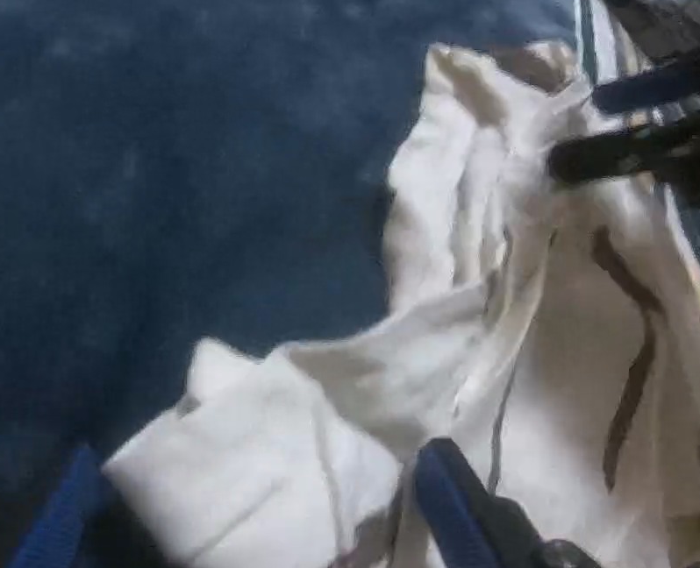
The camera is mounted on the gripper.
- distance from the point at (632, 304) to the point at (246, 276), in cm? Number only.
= 16.1
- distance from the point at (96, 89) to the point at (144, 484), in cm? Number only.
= 10.4
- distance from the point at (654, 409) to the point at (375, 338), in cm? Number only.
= 13.7
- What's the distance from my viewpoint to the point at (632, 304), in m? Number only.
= 0.203
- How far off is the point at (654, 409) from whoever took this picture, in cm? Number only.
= 19.0
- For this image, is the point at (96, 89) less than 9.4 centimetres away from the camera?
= No.
